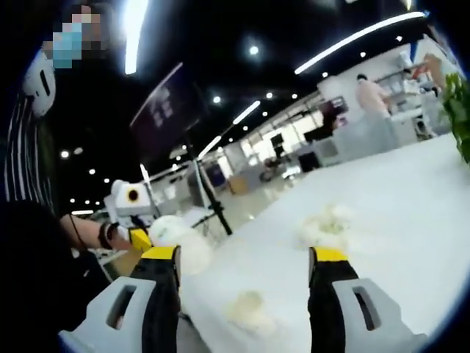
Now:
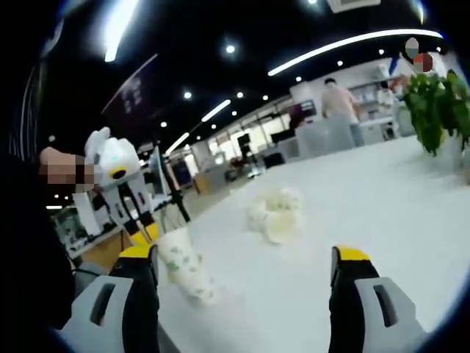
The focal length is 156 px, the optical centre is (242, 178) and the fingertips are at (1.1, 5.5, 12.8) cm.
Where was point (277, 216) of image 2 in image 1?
[331, 239]
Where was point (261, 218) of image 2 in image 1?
[313, 241]
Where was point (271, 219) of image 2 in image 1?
[325, 243]
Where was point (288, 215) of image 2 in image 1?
[342, 236]
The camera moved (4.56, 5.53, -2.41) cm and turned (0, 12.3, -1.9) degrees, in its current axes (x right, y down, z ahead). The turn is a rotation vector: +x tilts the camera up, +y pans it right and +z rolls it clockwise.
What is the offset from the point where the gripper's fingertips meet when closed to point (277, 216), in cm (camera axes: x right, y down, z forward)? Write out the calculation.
In image 1: (331, 239)
Lens distortion: too large to triangulate
Depth by eye ~ 35.0 cm
Right of the camera ~ 8.2 cm
Down from the camera ~ 8.8 cm
From the fingertips = (right, down, depth) - fingertips = (8.2, 8.8, 35.0) - (1.1, 5.5, 12.8) = (7.1, 3.3, 22.2) cm
Is that point where the fingertips would close? no
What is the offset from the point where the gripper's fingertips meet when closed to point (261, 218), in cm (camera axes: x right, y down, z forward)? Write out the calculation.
In image 1: (313, 241)
Lens distortion: too large to triangulate
Depth by eye ~ 38.9 cm
Right of the camera ~ 4.7 cm
Down from the camera ~ 10.2 cm
From the fingertips = (right, down, depth) - fingertips = (4.7, 10.2, 38.9) - (1.1, 5.5, 12.8) = (3.6, 4.7, 26.1) cm
Is that point where the fingertips would close? no
